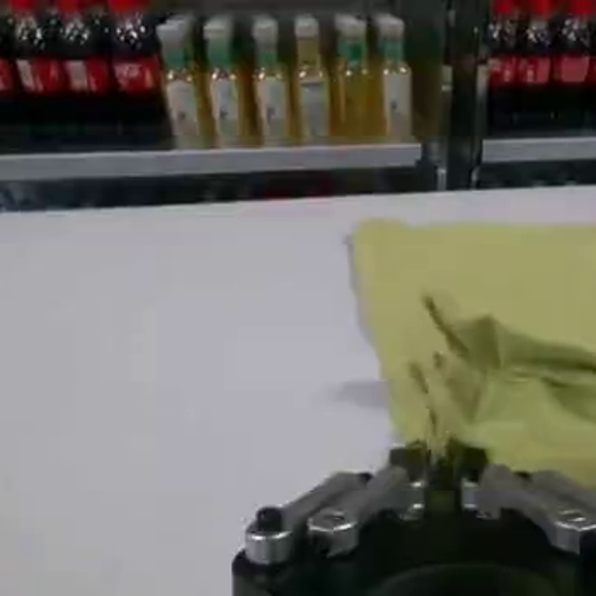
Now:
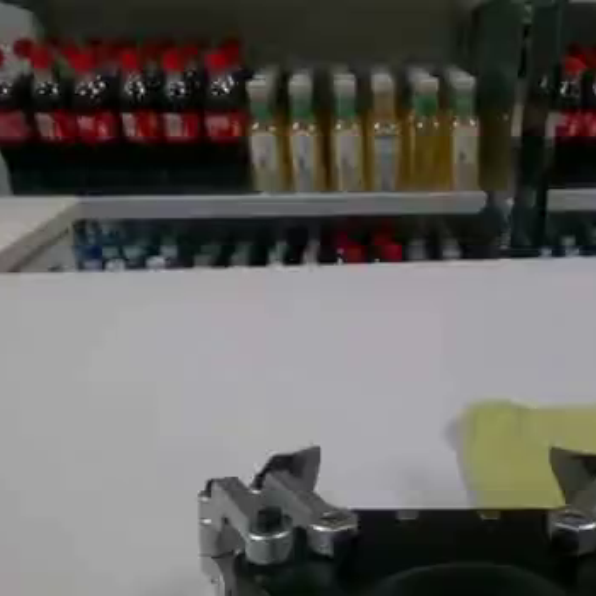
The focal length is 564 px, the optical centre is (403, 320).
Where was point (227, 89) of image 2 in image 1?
[136, 34]
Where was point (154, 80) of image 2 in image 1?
[52, 25]
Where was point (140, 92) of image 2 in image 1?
[37, 37]
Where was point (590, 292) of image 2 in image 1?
[509, 221]
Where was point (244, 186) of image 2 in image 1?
[163, 142]
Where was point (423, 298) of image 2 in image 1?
[329, 231]
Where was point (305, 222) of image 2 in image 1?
[232, 179]
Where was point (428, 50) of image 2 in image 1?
out of view
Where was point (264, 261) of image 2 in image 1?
hidden
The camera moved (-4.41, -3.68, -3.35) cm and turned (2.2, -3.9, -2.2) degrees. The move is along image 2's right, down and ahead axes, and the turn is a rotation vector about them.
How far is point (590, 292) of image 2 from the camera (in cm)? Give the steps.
Match in image 1: (509, 221)
Lens distortion: small
Without the rotation = (509, 221) rotated by (-2.2, 3.9, 2.2) degrees = (552, 247)
Disparity in y = 247 - 292 = -45 px
Pixels from centre = 247 - 320 = -73 px
Depth = (focal length × move down - pixels from centre × move ahead) / disparity = (564 × (-3.68) - (-73) × (-3.35)) / (-45) = (-2075.52 - 244.55) / (-45) = -2320.07 / (-45) = 51.6 cm
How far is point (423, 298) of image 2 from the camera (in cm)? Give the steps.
Match in image 1: (329, 231)
Lens distortion: small
Without the rotation = (329, 231) rotated by (-2.2, 3.9, 2.2) degrees = (371, 252)
Disparity in x = 371 - 423 = -52 px
Pixels from centre = 371 - 403 = -32 px
Depth = (focal length × move right - pixels from centre × move ahead) / disparity = (564 × (-4.41) - (-32) × (-3.35)) / (-52) = (-2487.24 - 107.2) / (-52) = -2594.44 / (-52) = 49.9 cm
